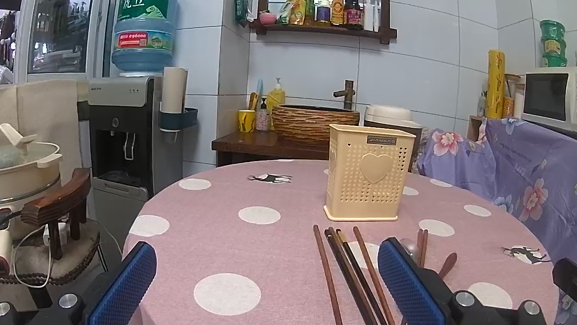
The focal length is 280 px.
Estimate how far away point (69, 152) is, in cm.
89.0
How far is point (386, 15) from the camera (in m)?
1.210
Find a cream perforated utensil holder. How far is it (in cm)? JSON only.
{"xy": [367, 158], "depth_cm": 42.4}
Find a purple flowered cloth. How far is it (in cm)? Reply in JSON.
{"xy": [505, 164], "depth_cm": 86.9}
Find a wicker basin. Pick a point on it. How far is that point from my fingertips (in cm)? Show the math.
Where the fingertips would meet: pixel (266, 235), depth: about 13.1 cm
Wicker basin: pixel (294, 122), depth: about 107.2 cm
Ahead = object depth - fingertip depth = 107.2 - 13.1 = 94.1 cm
Right of the fingertips: about 10.8 cm
Down from the fingertips: about -19.4 cm
Distance = sqrt(ahead^2 + right^2 + down^2) = sqrt(94.1^2 + 10.8^2 + (-19.4)^2) = 96.7 cm
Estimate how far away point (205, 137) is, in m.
1.180
